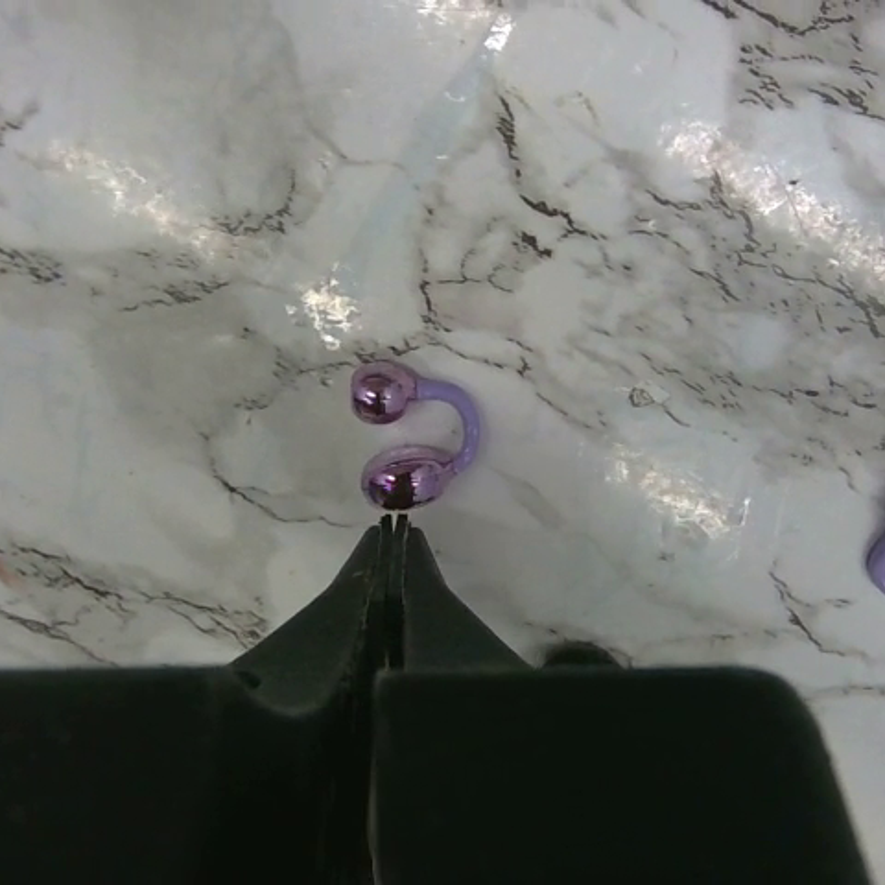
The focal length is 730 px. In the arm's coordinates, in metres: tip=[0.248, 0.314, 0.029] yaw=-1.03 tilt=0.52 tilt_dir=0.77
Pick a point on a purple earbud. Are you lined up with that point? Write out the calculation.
Purple earbud: pixel (406, 478)
Spot straight below the gripper: (403, 519)
Gap right in the picture: about 0.000 m
Gap up in the picture: about 0.010 m
Picture right, in the arm's axes = (cos(yaw), sin(yaw)) = (cos(-1.03), sin(-1.03)) = (0.515, -0.857)
Picture up, in the arm's axes = (-sin(yaw), cos(yaw)) = (0.857, 0.515)
Move = gap right * picture right + gap up * picture up = 0.000 * (0.515, -0.857) + 0.010 * (0.857, 0.515) = (0.009, 0.005) m
New position = tip + move = (0.248, 0.314) + (0.009, 0.005) = (0.257, 0.319) m
Length of the move = sqrt(0.009^2 + 0.005^2) = 0.010 m
Lined up (within 0.02 m)? 0.010 < 0.02, so yes
